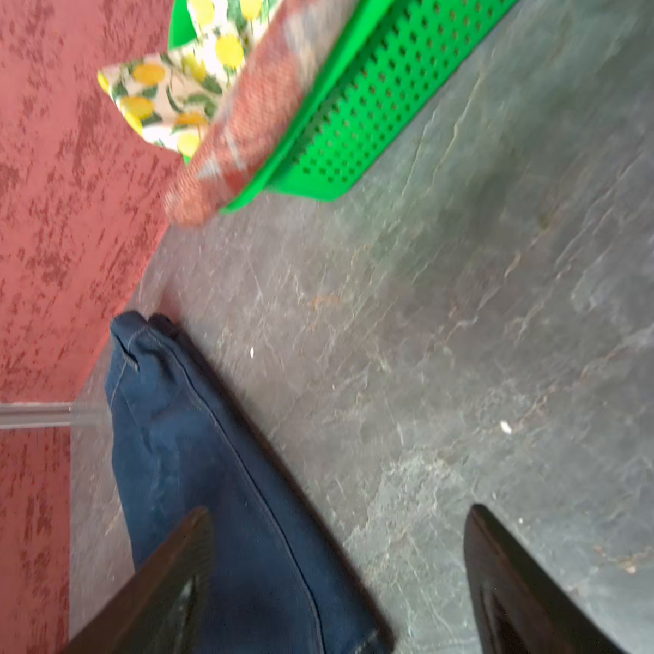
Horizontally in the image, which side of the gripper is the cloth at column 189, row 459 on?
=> left
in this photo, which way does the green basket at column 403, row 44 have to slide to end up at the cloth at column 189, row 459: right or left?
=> left
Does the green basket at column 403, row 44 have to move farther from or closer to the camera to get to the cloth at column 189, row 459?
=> farther
